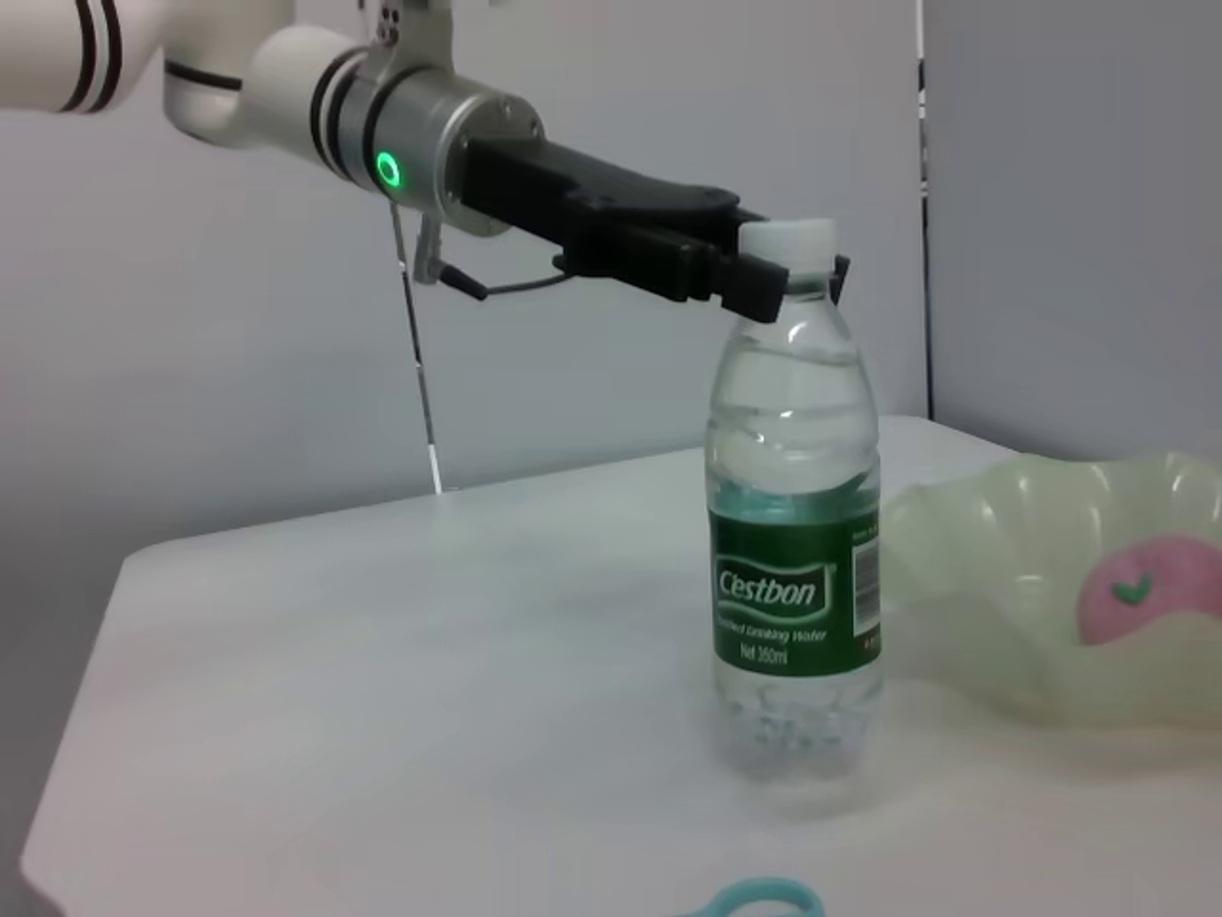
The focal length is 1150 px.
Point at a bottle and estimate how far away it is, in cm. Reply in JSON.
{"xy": [791, 447], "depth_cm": 39.0}
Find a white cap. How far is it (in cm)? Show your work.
Location: (799, 247)
Opposite edges: (739, 248), (835, 248)
Span in pixels = 835 - 739 = 96 px
Actual span ≈ 3.2 cm
Depth = focal length × actual span / span in pixels = 1150 × 3.2 / 96 = 38.3 cm
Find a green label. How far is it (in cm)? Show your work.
Location: (795, 587)
Opposite edges: (714, 597), (879, 593)
Span in pixels = √((879 - 714)² + (597 - 593)²) = 165 px
Actual span ≈ 5.9 cm
Depth = focal length × actual span / span in pixels = 1150 × 5.9 / 165 = 41.1 cm
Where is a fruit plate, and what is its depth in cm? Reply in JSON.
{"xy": [990, 554], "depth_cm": 55.9}
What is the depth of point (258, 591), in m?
0.689
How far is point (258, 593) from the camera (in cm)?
68.5
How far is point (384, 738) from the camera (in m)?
0.497
